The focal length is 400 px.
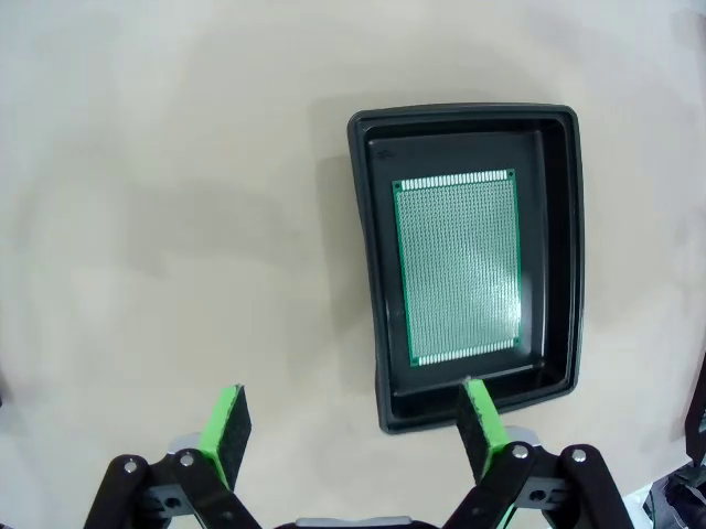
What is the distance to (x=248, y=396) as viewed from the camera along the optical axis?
257 mm

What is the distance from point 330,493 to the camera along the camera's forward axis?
28.2cm

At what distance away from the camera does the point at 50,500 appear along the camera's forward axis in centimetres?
27.5

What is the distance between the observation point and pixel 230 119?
0.217 meters

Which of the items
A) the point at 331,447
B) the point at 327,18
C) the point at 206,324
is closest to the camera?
the point at 327,18

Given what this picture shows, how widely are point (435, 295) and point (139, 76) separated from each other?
237mm

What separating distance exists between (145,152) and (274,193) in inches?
3.46

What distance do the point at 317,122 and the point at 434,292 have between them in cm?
12.7

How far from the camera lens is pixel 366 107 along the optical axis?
0.726 ft

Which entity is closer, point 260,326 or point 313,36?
point 313,36

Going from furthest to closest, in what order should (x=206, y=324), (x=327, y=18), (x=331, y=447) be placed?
(x=331, y=447) → (x=206, y=324) → (x=327, y=18)

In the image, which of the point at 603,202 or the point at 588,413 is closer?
the point at 603,202

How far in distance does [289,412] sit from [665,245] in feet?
1.068

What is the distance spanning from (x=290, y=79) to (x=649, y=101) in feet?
0.884

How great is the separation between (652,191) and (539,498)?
27.2cm

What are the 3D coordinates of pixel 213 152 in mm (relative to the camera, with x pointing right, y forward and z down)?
(-83, 220, -70)

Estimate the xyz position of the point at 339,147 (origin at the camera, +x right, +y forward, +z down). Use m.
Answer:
(-0.008, 0.226, -0.072)

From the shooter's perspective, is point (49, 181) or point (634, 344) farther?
point (634, 344)

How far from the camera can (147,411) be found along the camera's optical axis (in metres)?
0.255

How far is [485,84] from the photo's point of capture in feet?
0.728

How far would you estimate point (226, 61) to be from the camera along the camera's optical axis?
0.683ft

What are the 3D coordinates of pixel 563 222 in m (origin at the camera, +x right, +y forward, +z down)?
(0.133, 0.227, -0.030)

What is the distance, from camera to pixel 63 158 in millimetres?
211
